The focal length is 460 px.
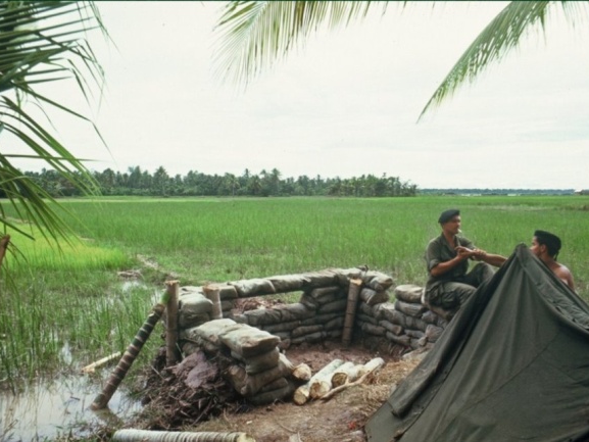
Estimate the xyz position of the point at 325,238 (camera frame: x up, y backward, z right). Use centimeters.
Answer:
(-46, -1237, 82)

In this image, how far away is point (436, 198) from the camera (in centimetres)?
4417

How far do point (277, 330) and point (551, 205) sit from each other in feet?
45.4

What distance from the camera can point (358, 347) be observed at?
5.95 meters

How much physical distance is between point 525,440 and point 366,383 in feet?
6.40

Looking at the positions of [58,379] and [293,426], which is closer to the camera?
[293,426]

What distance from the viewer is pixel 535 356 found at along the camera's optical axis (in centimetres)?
247

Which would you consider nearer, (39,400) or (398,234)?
(39,400)

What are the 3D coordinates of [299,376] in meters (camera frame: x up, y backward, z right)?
(-1.42, -4.25, 0.05)

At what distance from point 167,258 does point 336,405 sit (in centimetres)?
776

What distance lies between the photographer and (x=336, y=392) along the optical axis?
13.4 feet

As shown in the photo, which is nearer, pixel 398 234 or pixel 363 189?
pixel 398 234

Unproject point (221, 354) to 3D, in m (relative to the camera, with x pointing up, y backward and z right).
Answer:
(-1.19, -4.15, -0.65)

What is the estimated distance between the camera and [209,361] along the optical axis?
166 inches

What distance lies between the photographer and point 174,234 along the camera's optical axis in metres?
13.7

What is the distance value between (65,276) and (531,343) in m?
7.97

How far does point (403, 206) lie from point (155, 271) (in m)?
19.5

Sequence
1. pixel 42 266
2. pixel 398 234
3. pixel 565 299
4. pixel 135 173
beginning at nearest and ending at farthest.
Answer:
pixel 565 299 < pixel 42 266 < pixel 398 234 < pixel 135 173

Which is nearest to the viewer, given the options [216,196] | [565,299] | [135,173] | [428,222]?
[565,299]

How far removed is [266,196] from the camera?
179ft

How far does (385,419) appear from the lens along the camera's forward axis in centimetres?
325

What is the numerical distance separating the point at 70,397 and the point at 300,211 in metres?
20.4

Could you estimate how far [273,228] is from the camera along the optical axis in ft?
50.1
